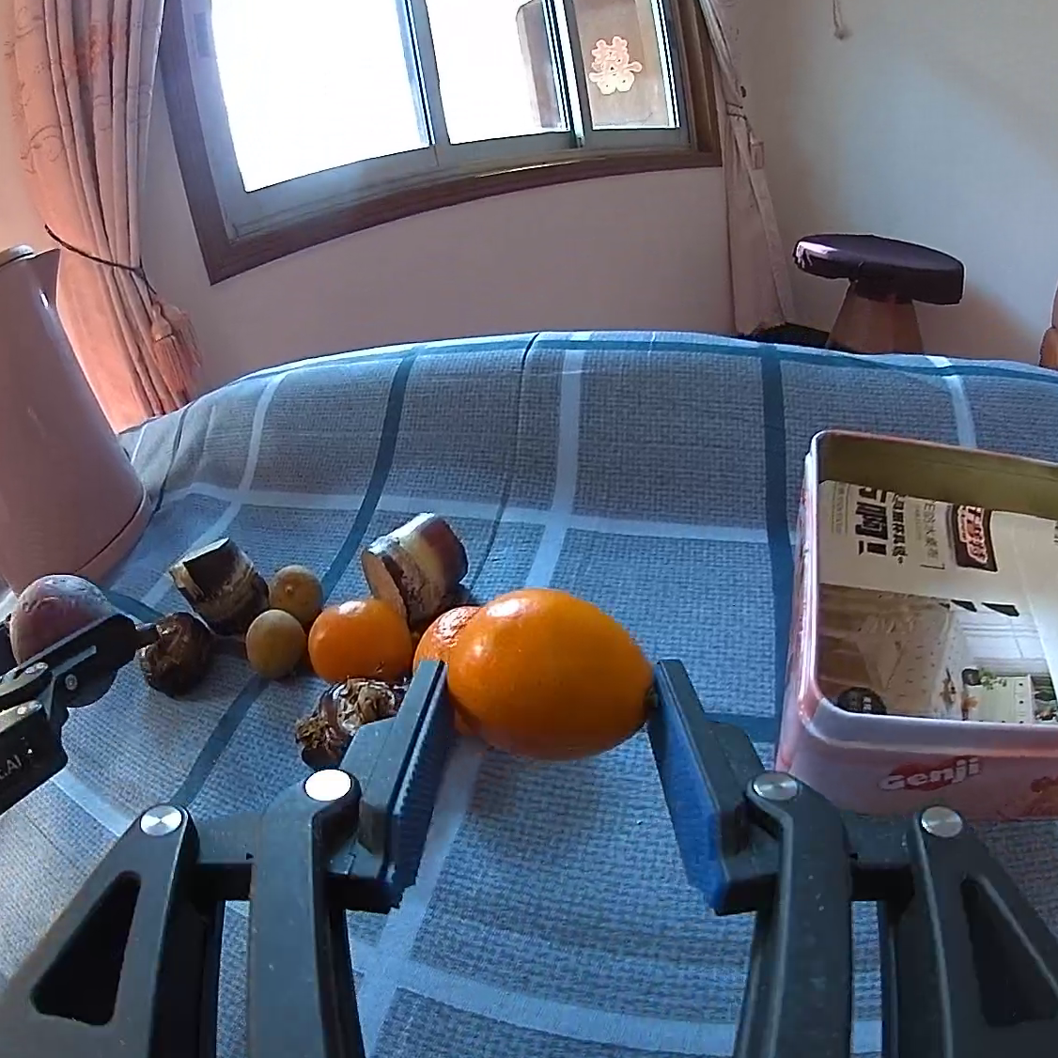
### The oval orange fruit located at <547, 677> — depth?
I'd estimate 102 millimeters.

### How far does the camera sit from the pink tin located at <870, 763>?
Roughly 125 millimeters from the viewpoint.

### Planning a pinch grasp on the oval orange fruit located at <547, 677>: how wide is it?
Maybe 39 millimeters.

